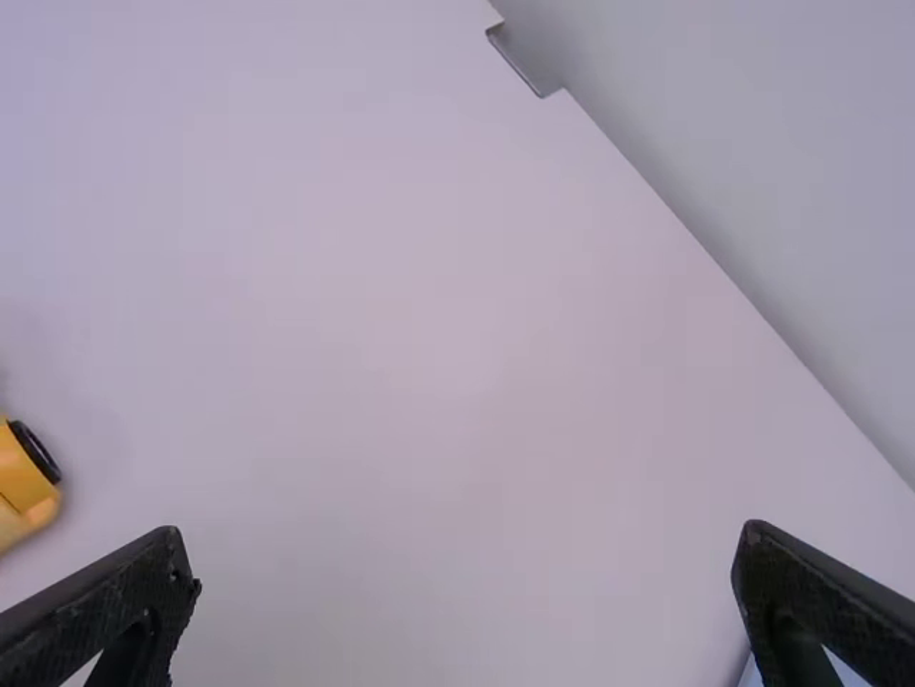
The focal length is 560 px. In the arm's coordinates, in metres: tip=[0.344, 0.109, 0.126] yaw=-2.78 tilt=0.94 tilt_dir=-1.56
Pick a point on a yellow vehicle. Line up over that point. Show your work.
Yellow vehicle: at (30, 473)
Where the gripper would land: (300, 576)
Offset right in the picture ≈ -0.096 m
Offset up in the picture ≈ 0.031 m
Picture right, in the arm's axes = (cos(yaw), sin(yaw)) = (cos(-2.78), sin(-2.78)) = (-0.935, -0.354)
Picture up, in the arm's axes = (-sin(yaw), cos(yaw)) = (0.354, -0.935)
Move = offset right * picture right + offset up * picture up = -0.096 * (-0.935, -0.354) + 0.031 * (0.354, -0.935) = (0.101, 0.005) m
New position = tip + move = (0.344, 0.109) + (0.101, 0.005) = (0.445, 0.114) m
Length of the move = sqrt(0.101^2 + 0.005^2) = 0.101 m
Lined up to begin with (within 0.02 m)? 0.101 >= 0.02, so no
